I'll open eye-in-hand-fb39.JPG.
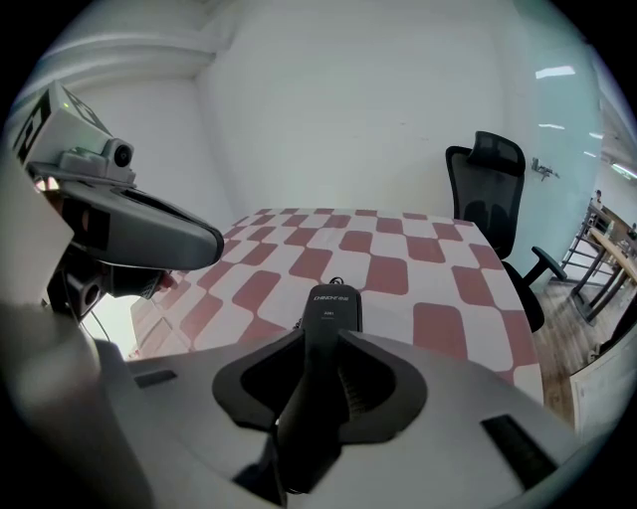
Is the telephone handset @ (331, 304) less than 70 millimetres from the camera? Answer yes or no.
No
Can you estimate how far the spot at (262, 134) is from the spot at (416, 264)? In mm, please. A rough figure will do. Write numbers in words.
One thousand two hundred thirteen millimetres
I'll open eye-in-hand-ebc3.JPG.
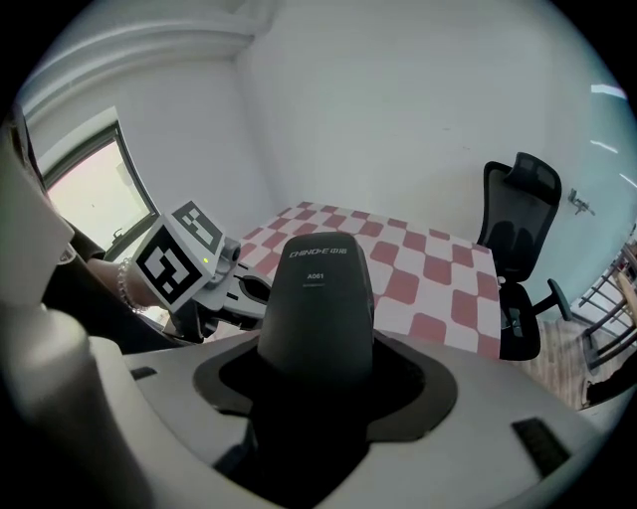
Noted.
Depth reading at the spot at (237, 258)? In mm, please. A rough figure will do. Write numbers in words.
One hundred seventy-two millimetres
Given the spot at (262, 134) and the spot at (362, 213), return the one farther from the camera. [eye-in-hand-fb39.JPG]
The spot at (262, 134)
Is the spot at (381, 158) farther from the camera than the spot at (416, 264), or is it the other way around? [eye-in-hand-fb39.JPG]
The spot at (381, 158)
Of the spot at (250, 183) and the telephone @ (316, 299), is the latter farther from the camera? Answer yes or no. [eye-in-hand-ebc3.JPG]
No
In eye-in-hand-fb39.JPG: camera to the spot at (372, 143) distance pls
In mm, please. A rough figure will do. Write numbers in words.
Seven hundred eleven millimetres
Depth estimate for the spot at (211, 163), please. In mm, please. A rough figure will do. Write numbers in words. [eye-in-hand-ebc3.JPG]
Nine hundred fifty-nine millimetres
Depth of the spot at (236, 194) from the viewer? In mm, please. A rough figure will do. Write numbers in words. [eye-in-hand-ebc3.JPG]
One thousand two hundred fifty millimetres
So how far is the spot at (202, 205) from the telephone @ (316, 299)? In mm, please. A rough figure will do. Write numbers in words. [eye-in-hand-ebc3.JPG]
One thousand four hundred sixteen millimetres
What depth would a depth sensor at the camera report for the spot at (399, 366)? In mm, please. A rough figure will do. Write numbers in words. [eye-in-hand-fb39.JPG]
Fifty-five millimetres
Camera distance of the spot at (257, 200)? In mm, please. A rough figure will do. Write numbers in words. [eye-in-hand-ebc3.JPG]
One thousand four hundred sixty millimetres
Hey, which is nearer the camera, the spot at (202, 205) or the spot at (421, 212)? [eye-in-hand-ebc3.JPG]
The spot at (421, 212)
